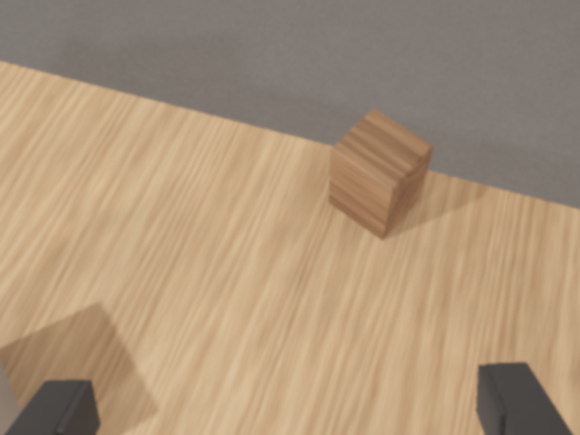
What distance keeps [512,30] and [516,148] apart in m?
0.326

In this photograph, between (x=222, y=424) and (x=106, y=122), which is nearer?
(x=222, y=424)

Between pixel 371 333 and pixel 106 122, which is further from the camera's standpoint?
pixel 106 122

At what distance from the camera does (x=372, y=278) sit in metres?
0.307

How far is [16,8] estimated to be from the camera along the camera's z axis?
1.475 m

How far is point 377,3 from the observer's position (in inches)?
57.37

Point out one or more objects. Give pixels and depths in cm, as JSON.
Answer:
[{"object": "block", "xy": [377, 172], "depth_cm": 28.1}]

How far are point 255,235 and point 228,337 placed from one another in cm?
5.4

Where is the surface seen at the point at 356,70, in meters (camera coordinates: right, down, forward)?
(0.141, -0.311, 1.356)

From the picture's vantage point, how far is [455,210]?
325 millimetres

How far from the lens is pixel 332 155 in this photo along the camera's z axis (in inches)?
11.49

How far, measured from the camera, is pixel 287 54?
4.540 feet

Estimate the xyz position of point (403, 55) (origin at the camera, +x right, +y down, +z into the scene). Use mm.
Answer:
(244, -348, 1374)

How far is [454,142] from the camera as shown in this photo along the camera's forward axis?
1.253 metres

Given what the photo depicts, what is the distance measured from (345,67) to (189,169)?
1.073 meters

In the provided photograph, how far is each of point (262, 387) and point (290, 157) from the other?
124 mm

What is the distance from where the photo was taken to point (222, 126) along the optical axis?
356mm
